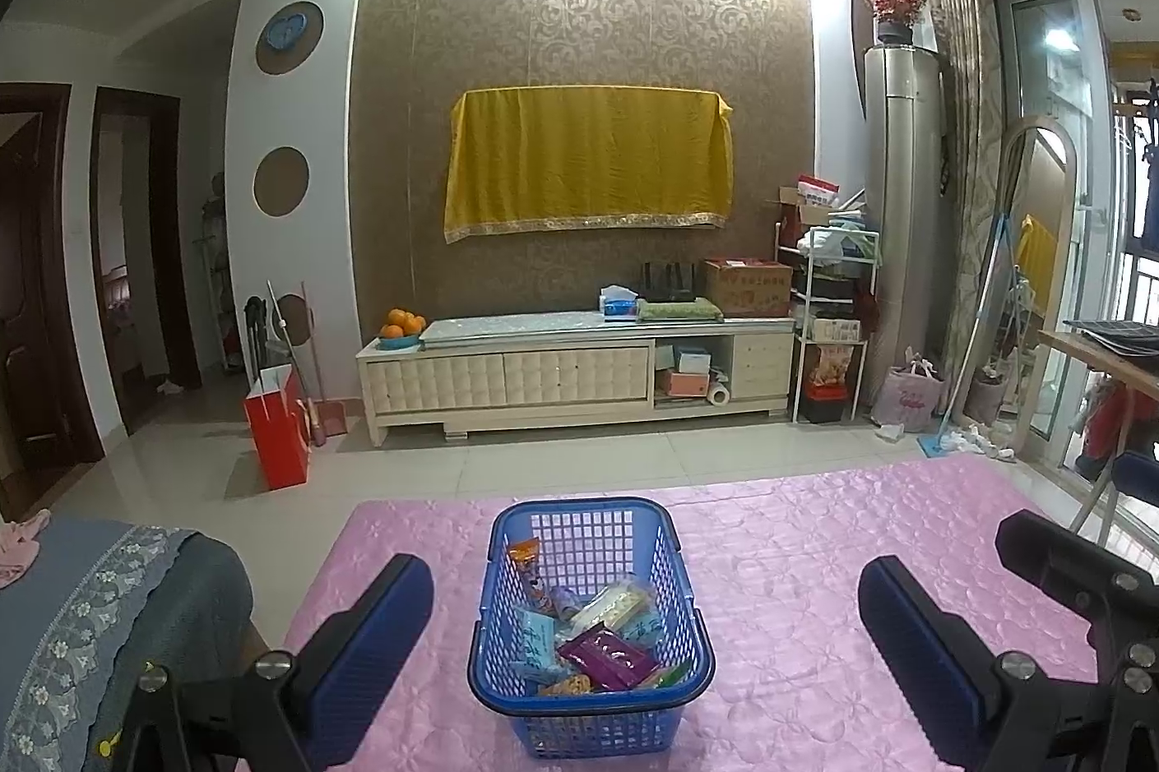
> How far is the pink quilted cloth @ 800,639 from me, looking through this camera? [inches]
Roughly 19.6 inches
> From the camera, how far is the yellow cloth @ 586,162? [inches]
Roughly 72.1 inches
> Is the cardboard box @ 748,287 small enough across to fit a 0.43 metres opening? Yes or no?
Yes
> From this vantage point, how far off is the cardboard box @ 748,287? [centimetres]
Roughly 194.2 centimetres
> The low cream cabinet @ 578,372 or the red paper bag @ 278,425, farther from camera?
The low cream cabinet
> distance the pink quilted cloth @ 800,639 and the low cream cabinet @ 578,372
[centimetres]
Roughly 148.1 centimetres
